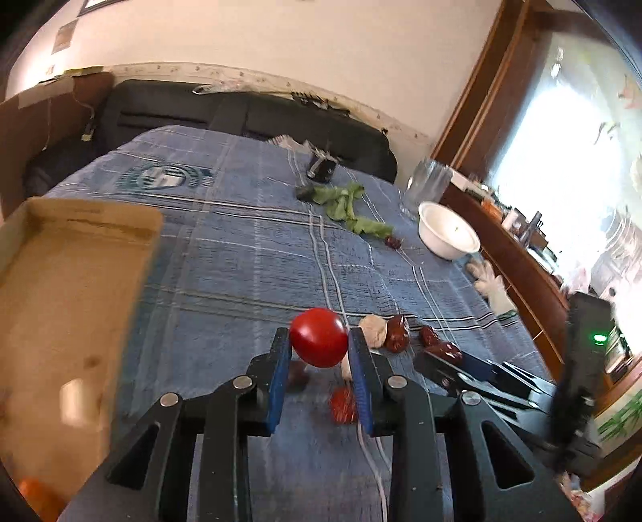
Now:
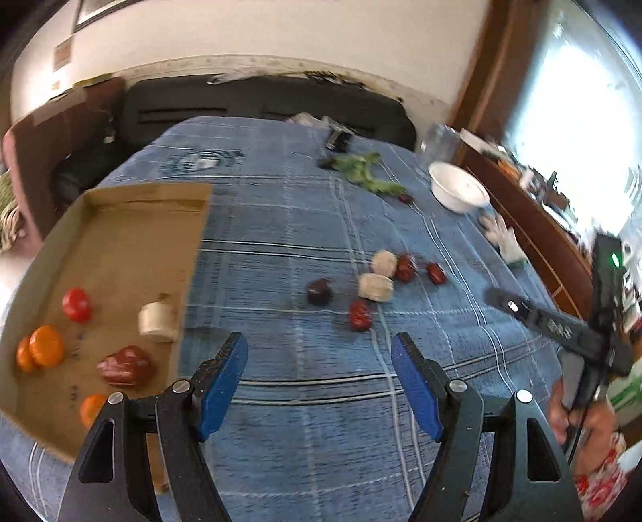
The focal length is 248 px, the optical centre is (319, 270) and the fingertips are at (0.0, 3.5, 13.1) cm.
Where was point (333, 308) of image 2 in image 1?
[309, 395]
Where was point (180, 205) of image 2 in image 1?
[125, 233]
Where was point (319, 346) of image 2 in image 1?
[291, 452]
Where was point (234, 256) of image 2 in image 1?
[183, 314]
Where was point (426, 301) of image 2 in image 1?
[419, 376]
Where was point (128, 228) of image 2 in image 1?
[65, 255]
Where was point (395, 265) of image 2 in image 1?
[385, 333]
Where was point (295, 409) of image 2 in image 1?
out of view
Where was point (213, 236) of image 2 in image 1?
[160, 282]
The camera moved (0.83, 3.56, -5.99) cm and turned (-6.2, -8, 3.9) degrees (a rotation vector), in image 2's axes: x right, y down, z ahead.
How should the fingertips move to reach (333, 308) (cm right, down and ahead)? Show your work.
Same point in image 1: (309, 395)
Lens distortion: too large to triangulate
Estimated depth: about 22.9 cm
Right of the camera = (x - centre x) * depth / focal length = (333 - 319) * 22.9 / 248 = 1.3 cm
Down from the camera = (y - centre y) * depth / focal length = (308 - 270) * 22.9 / 248 = 3.5 cm
From the fingertips = (right, down, depth) - fingertips = (1.3, 3.5, 22.9) - (0.0, 3.5, 13.1) = (1.3, 0.0, 9.8) cm
Would the fingertips close on that exact spot? no
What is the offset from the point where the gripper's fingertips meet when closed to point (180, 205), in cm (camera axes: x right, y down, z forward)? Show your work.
Same point in image 1: (125, 233)
Lens distortion: too large to triangulate
Estimated depth: about 26.5 cm
Right of the camera: about -17.3 cm
Down from the camera: about -8.1 cm
From the fingertips = (right, down, depth) - fingertips = (-17.3, -8.1, 26.5) - (0.0, 3.5, 13.1) = (-17.3, -11.6, 13.4) cm
Would the fingertips close on that exact spot? no
